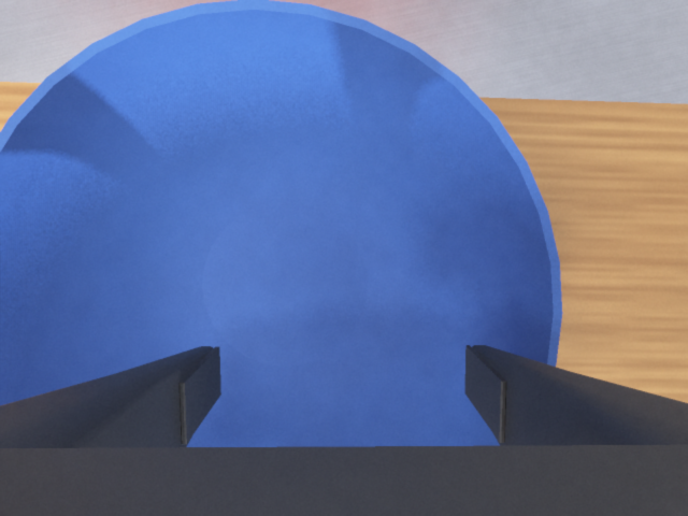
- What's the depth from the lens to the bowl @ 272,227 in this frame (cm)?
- About 19.9 cm
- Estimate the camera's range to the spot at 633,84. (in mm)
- About 202 mm
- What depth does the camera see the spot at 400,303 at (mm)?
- About 199 mm
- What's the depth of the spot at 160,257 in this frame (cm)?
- About 19.2 cm
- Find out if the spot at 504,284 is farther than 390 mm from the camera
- No
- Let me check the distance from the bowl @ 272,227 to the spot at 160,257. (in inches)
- About 2.0 in
